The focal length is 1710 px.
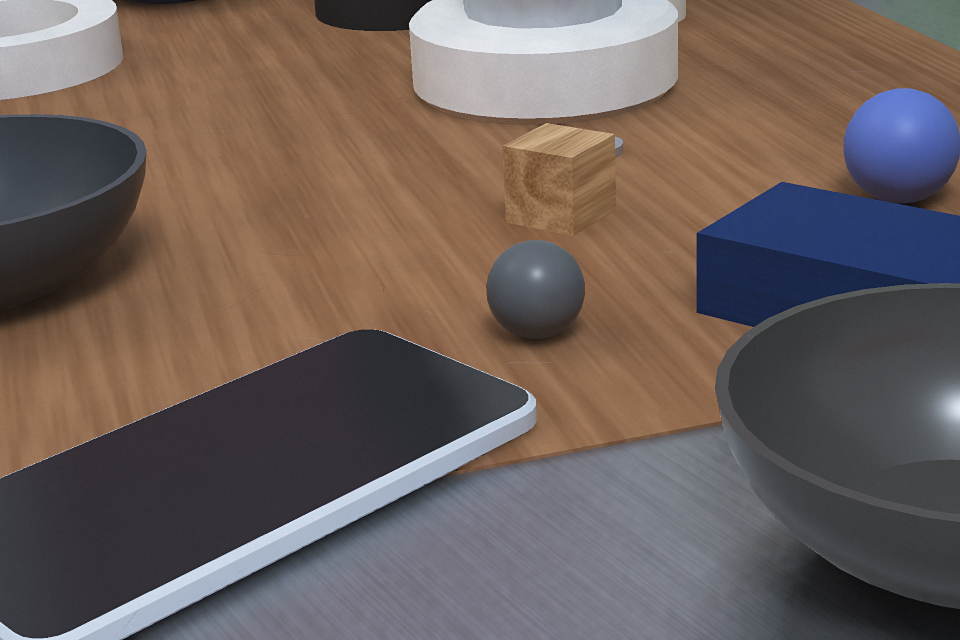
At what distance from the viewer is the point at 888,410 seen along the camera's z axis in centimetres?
43.4

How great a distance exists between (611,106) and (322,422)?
0.952 ft

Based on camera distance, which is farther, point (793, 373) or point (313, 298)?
point (313, 298)

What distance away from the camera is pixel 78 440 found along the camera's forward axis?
468mm

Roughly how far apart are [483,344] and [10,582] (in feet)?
0.563

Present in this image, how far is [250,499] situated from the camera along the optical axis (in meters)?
0.417

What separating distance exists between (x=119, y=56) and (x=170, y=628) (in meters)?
0.489

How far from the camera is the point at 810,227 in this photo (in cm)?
51.3

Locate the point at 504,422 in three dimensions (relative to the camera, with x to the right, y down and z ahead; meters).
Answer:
(0.006, 0.027, 0.450)

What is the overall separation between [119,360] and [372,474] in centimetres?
12.3

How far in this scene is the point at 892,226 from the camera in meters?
0.510

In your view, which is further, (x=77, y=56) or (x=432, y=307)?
(x=77, y=56)

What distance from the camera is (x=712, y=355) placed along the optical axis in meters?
0.497

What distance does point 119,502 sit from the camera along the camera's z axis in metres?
0.419

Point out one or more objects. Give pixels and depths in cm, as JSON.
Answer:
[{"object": "cube", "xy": [559, 178], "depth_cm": 58.2}]

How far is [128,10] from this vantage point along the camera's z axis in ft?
3.016

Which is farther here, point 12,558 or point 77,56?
point 77,56

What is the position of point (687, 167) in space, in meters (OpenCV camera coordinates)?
(0.078, -0.058, 0.646)
